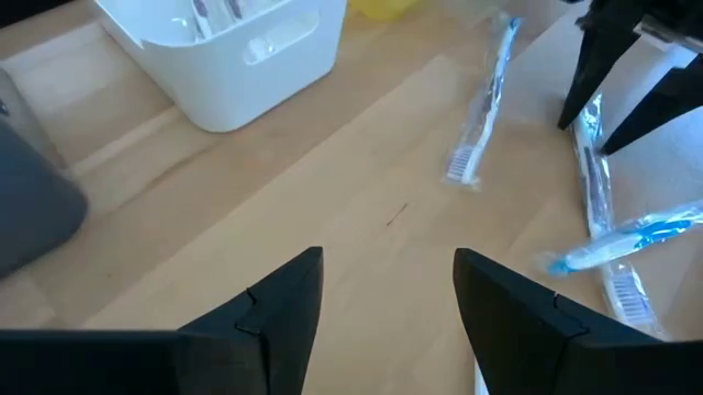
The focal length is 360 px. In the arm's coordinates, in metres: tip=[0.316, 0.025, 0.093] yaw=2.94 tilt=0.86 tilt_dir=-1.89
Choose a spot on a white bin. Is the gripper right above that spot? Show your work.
White bin: pixel (220, 55)
Where the gripper would land: (348, 322)
Error right in the picture ≈ -0.078 m
Error up in the picture ≈ 0.121 m
Picture right, in the arm's axes = (cos(yaw), sin(yaw)) = (cos(2.94), sin(2.94)) = (-0.980, 0.200)
Picture up, in the arm's axes = (-sin(yaw), cos(yaw)) = (-0.200, -0.980)
Move = error right × picture right + error up × picture up = -0.078 × (-0.980, 0.200) + 0.121 × (-0.200, -0.980) = (0.052, -0.134) m
New position = tip + move = (0.316, 0.025) + (0.052, -0.134) = (0.368, -0.109) m
Length of the move = √(0.052² + (-0.134)²) = 0.144 m
Lined up (within 0.02 m)? 0.144 ≥ 0.02, so no
